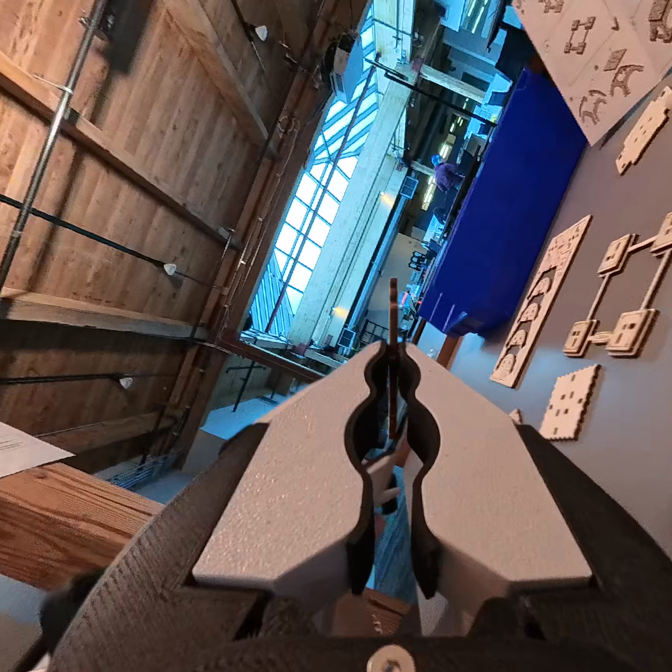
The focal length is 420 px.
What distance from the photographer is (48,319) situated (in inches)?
130.83

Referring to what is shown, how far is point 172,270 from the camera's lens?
4.659m

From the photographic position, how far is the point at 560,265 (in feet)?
1.214

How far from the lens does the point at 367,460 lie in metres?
0.284

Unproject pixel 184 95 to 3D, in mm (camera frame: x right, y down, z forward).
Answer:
(-1278, -2092, 4239)

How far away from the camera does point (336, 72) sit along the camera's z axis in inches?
206.18

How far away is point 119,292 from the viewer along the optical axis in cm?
436.2

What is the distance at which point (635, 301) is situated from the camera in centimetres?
21.7

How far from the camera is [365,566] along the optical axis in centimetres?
7.2

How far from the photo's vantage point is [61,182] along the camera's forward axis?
339.3cm

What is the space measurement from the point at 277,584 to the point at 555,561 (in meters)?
0.043

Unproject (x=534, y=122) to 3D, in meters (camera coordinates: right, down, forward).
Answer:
(0.237, -0.245, 0.489)

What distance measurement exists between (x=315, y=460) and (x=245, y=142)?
232.49 inches

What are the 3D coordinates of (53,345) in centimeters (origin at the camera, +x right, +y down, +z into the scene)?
(-226.7, 12.7, 381.7)
